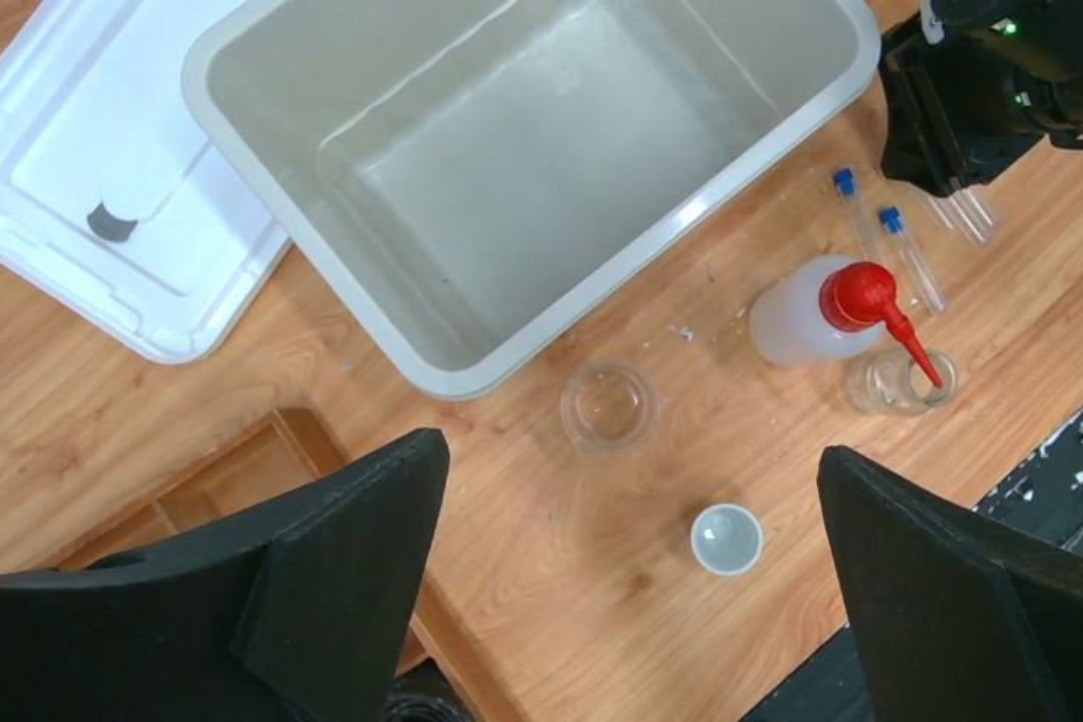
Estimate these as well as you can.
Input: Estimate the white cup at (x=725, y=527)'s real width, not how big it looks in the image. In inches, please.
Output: About 1.8 in, judging by the image.
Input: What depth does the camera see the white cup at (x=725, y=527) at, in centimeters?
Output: Looks like 42.2 cm.
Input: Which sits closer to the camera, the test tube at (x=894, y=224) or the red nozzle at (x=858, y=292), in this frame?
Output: The closer one is the red nozzle.
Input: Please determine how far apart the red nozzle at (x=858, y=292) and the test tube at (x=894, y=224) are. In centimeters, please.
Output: Somewhere around 17.6 cm.
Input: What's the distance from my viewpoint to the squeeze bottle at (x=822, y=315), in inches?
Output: I'd estimate 13.5 in.
